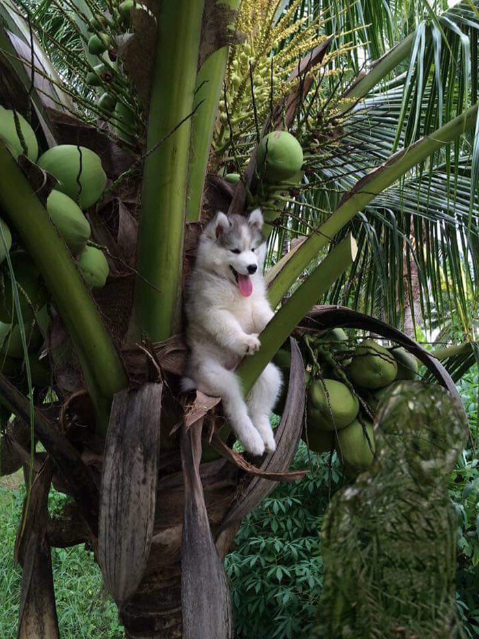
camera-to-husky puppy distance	2.37 meters
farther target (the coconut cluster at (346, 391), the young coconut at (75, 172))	The coconut cluster
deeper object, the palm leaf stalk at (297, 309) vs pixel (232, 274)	Pixel (232, 274)
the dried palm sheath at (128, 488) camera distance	2.03 meters
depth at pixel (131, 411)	2.07 meters
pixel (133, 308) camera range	2.28 meters
